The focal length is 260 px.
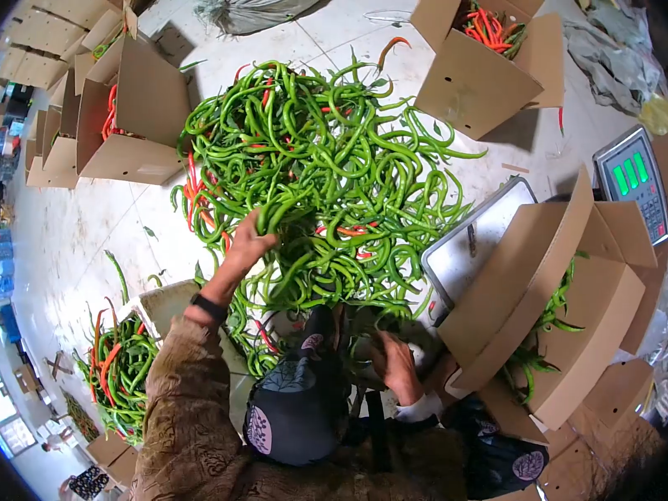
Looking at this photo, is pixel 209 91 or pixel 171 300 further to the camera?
pixel 209 91

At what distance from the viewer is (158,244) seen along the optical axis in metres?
0.702

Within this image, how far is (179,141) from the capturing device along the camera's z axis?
0.520 meters

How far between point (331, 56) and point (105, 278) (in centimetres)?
120.9

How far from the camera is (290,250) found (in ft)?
1.958

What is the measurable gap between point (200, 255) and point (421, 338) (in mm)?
662

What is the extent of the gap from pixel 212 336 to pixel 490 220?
588 mm

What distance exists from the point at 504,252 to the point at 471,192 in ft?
0.679

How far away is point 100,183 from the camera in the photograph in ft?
2.278

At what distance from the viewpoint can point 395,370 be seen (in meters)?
0.391

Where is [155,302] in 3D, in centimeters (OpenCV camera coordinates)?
(-42.1, 12.9, 49.2)

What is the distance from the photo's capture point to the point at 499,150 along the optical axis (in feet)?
1.805

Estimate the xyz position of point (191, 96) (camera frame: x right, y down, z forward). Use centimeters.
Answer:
(-47.4, -50.4, 64.1)

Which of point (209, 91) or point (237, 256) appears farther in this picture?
point (209, 91)

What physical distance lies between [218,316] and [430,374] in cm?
60.5

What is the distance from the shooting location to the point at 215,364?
0.351m

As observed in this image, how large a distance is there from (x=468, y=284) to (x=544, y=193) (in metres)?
0.391

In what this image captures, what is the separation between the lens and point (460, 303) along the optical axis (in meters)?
0.488

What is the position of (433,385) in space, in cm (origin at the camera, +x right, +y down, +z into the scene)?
(30.0, 41.6, 66.4)

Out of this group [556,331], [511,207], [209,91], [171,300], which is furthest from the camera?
[209,91]

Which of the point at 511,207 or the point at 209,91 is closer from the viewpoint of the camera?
the point at 511,207

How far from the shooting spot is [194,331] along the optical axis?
32.7cm

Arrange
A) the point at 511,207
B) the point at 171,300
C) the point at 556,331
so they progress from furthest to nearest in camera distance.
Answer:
the point at 171,300
the point at 511,207
the point at 556,331
